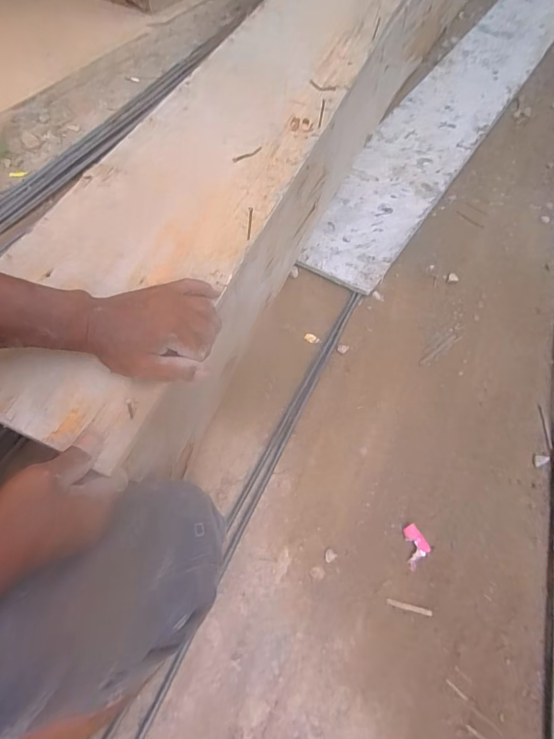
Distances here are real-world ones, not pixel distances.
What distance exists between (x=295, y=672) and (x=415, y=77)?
4.701ft

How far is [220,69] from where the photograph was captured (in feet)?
2.06

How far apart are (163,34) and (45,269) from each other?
1.26m

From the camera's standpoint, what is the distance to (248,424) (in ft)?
2.18

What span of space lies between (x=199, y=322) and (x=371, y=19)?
2.501 feet

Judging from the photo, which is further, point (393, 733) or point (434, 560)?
point (434, 560)

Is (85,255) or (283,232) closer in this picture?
(85,255)

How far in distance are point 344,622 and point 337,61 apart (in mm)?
846

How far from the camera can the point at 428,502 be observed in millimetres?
622

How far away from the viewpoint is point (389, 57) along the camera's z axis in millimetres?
873

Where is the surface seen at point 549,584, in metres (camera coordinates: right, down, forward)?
(0.341, 0.264, 0.586)

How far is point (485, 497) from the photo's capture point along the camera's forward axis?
629 millimetres

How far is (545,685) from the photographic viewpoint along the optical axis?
537 millimetres

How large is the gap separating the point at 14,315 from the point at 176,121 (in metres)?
0.41

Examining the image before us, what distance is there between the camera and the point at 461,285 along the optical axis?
2.686ft

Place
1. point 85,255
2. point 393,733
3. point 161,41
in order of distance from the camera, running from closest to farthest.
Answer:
point 85,255 < point 393,733 < point 161,41

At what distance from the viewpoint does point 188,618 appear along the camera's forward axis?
1.229 ft

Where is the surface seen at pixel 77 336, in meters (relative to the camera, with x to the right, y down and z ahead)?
(-0.173, -0.032, 0.344)

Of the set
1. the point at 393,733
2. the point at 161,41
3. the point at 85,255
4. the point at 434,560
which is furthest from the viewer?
the point at 161,41

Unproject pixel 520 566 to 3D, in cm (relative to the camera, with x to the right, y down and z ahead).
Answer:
(31.0, 24.6, 59.1)

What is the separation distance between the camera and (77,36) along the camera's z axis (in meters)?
1.36

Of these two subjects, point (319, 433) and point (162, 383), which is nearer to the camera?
point (162, 383)

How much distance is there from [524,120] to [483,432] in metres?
0.93
